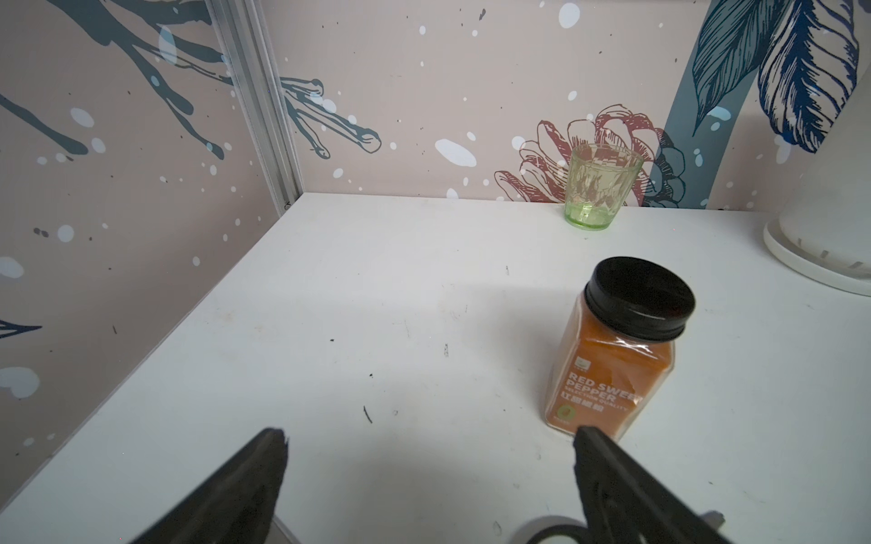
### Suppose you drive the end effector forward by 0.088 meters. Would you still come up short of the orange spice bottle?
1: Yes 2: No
2

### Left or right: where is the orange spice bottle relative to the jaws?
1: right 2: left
1

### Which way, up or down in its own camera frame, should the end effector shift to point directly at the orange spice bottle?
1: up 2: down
1

